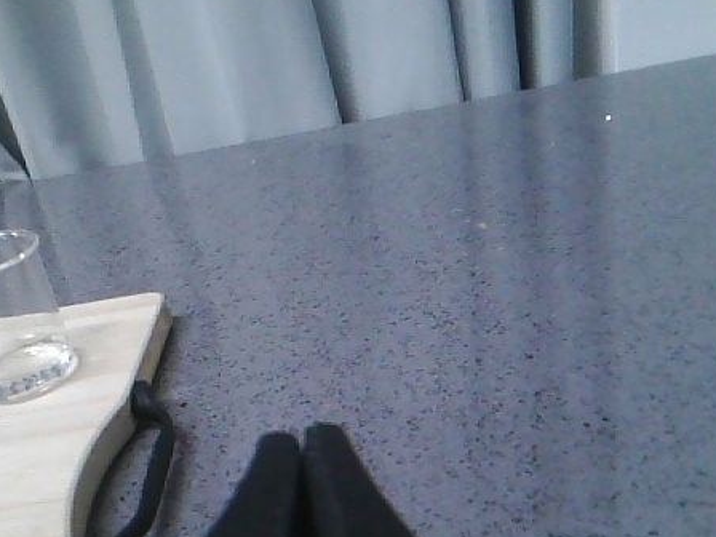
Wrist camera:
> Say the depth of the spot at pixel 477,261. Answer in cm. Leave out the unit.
41.8
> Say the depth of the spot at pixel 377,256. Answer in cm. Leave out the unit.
44.1
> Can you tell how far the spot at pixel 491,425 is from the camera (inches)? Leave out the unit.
11.4
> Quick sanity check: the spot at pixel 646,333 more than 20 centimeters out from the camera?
yes
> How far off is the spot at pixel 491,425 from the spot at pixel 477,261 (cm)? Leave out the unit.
14.2
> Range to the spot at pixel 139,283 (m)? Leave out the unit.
0.459
